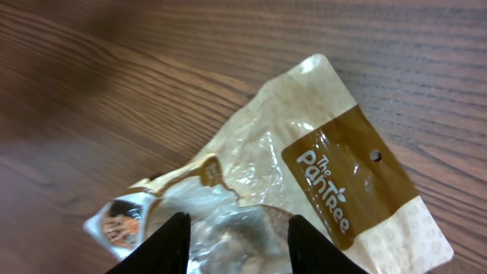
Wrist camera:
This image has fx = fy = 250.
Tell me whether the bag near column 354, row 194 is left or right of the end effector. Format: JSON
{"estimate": "right"}
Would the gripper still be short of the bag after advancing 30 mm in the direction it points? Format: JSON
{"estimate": true}
